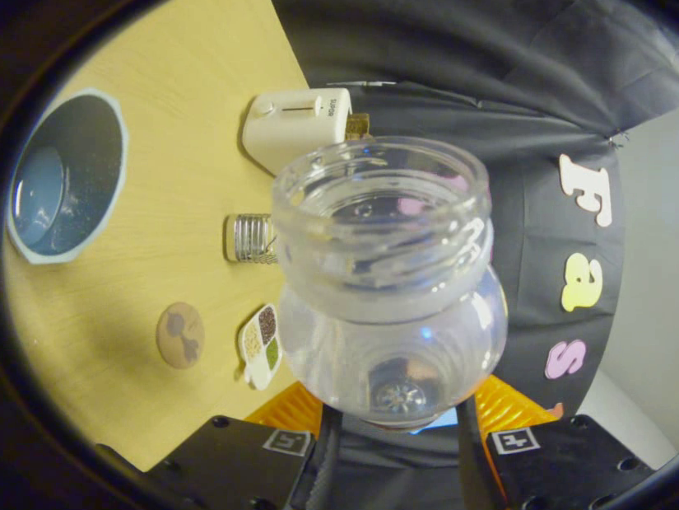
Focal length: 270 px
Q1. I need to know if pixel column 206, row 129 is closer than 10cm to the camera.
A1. nope

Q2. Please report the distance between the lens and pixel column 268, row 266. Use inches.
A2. roughly 20.8in

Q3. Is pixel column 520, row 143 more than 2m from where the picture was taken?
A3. nope

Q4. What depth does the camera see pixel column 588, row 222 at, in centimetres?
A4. roughly 72.6cm

